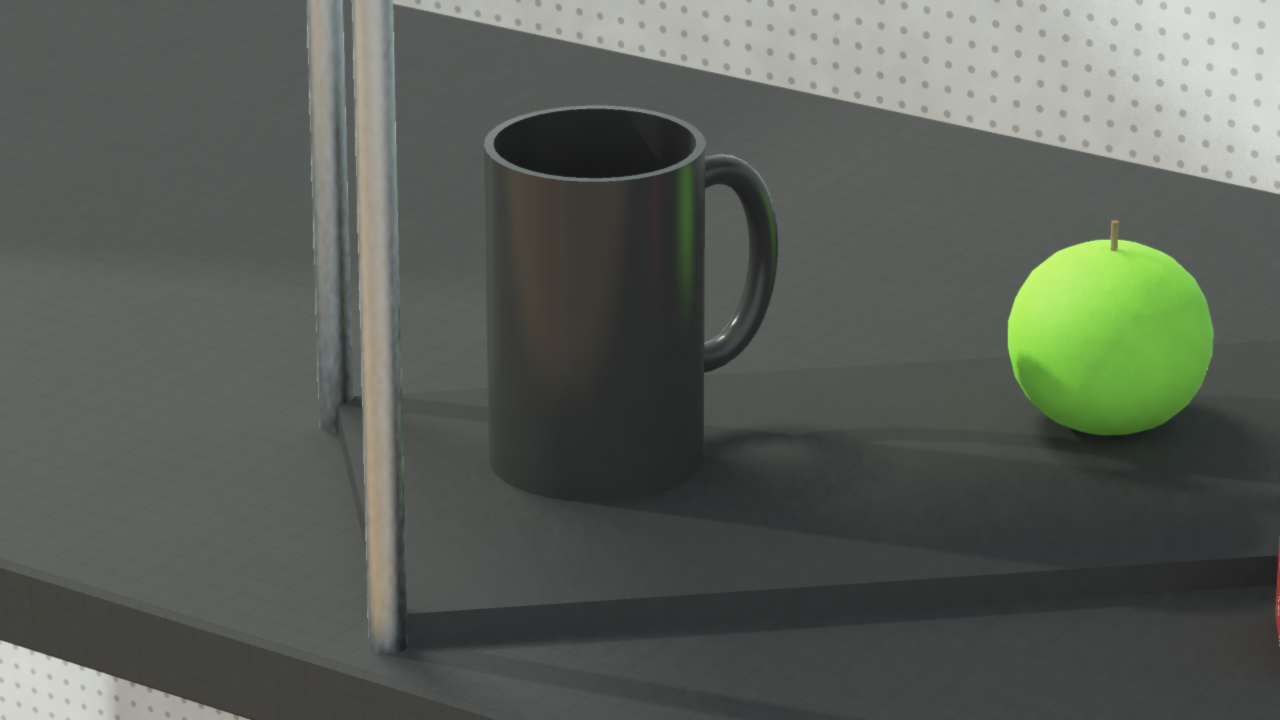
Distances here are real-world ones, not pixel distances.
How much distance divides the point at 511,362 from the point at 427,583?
90 mm

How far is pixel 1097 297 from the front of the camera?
60.65 inches

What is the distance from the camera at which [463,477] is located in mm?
1543

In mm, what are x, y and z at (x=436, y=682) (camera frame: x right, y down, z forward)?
(-62, 99, 1427)

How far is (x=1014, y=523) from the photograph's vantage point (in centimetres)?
150.9

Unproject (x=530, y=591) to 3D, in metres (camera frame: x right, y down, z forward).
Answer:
(-0.034, 0.073, 1.462)

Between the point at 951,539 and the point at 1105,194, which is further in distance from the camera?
the point at 1105,194

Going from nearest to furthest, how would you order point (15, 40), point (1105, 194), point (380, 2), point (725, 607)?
1. point (380, 2)
2. point (725, 607)
3. point (1105, 194)
4. point (15, 40)

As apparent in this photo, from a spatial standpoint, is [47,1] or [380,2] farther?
[47,1]

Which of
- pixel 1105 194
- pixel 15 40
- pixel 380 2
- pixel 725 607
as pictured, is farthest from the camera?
pixel 15 40

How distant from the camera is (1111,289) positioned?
1.541 meters

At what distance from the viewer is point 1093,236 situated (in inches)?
69.86

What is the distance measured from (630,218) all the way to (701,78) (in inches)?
18.14

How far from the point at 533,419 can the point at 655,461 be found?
0.139ft

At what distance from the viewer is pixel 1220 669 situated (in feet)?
4.709

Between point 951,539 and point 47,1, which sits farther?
point 47,1

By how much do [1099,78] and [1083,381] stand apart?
1.795ft

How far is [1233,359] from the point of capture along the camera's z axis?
1635 mm

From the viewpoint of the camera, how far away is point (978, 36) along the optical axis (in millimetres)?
2098

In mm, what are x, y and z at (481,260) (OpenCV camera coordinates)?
(-60, -37, 1752)

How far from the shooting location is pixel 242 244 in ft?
5.799

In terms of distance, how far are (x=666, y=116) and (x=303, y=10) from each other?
20.33 inches

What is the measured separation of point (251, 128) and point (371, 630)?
1.581ft
